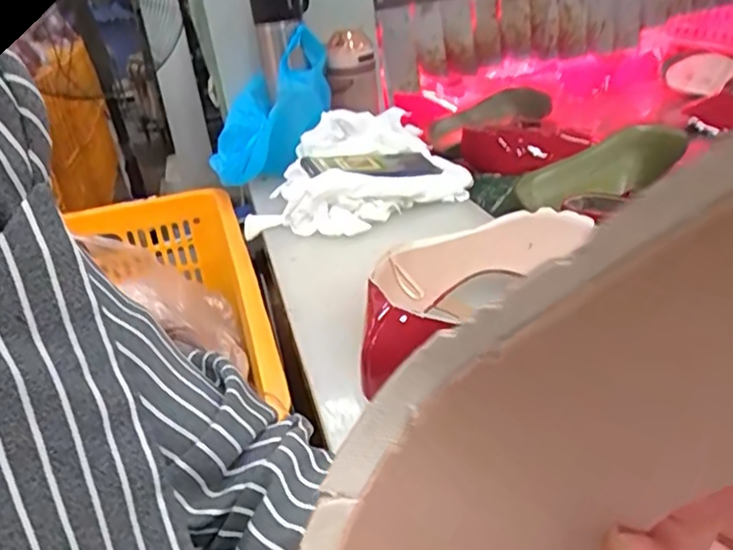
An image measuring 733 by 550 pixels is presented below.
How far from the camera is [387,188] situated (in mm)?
755

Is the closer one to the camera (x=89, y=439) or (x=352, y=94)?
(x=89, y=439)

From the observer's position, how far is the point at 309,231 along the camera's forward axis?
2.421 feet

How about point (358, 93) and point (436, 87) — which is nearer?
point (358, 93)

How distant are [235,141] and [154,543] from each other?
29.42 inches

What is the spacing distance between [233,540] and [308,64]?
77.4cm

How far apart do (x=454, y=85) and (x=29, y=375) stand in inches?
53.64

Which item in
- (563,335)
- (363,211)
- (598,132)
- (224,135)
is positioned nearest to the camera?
(563,335)

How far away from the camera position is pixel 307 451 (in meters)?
0.29

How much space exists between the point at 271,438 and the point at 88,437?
118mm

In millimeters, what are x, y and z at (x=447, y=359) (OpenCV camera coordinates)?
(12, 13, 97)

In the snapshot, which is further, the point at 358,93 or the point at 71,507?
the point at 358,93

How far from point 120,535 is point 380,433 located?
135 mm

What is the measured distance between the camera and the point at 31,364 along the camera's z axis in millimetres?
186

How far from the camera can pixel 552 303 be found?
0.08 meters

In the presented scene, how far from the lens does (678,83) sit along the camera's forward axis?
1389mm

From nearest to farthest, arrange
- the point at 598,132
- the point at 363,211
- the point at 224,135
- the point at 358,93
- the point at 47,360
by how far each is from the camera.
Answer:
the point at 47,360 → the point at 363,211 → the point at 224,135 → the point at 358,93 → the point at 598,132

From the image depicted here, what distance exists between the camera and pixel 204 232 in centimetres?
103.8

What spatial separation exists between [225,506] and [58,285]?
0.433ft

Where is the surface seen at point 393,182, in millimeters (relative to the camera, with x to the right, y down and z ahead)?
(32, -110, 763)

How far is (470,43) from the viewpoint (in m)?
1.08

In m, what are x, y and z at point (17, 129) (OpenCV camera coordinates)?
(-0.117, -0.049, 0.214)

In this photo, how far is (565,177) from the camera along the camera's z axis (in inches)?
30.45
